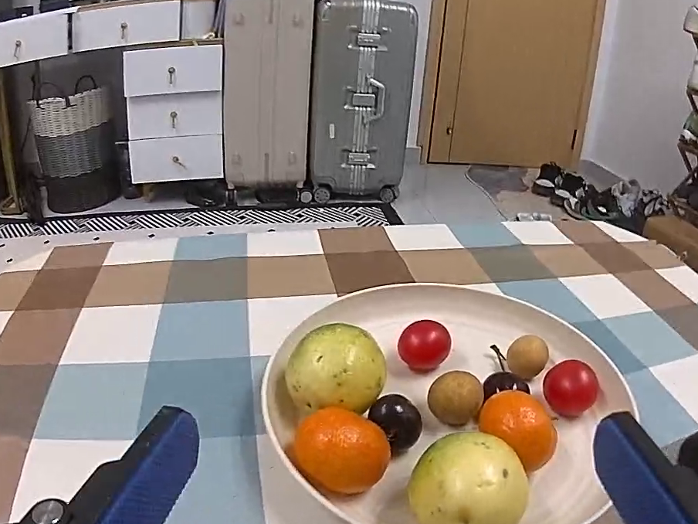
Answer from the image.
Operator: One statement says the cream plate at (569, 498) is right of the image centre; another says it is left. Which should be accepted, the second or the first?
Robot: the first
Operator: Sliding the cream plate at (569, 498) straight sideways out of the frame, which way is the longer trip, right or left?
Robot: left
